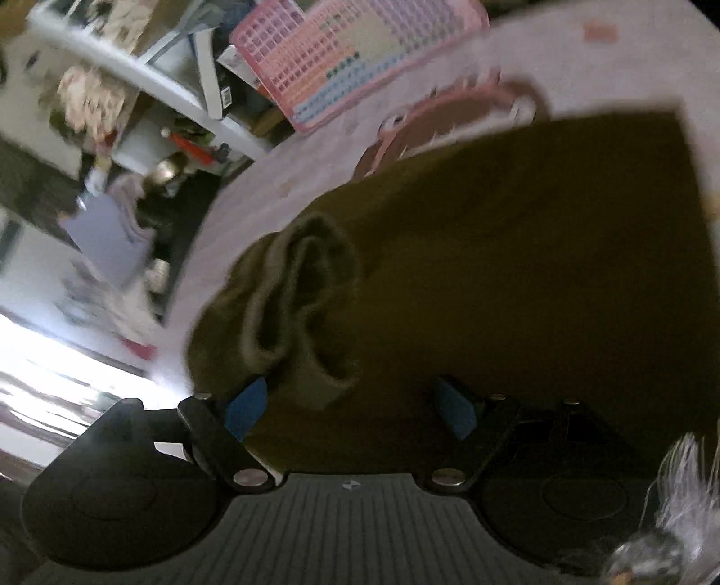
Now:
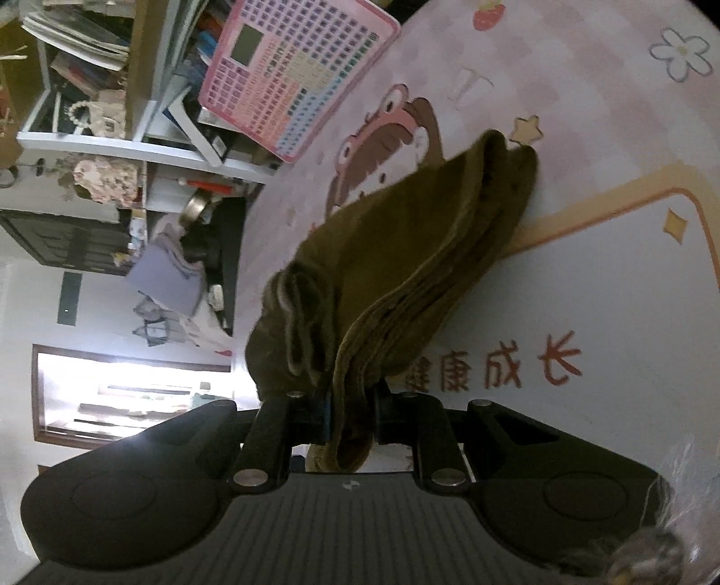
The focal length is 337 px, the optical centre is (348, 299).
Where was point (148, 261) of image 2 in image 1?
[95, 214]
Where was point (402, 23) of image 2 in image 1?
[490, 17]
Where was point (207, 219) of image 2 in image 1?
[171, 191]
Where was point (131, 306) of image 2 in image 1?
[60, 277]
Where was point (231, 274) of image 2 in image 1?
[182, 254]
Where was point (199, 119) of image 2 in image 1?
[219, 59]
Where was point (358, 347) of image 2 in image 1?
moved
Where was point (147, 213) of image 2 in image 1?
[112, 166]
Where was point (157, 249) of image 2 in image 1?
[109, 201]
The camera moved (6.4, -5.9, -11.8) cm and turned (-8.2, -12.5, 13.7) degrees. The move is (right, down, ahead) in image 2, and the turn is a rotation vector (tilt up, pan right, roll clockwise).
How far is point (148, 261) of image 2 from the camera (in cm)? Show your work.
Match in image 1: (95, 214)
Lens distortion: too large to triangulate
Depth by eye ~ 80.1 cm
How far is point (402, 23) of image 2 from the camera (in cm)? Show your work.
Match in image 1: (490, 17)
Lens distortion: too large to triangulate
Depth by eye ~ 30.0 cm
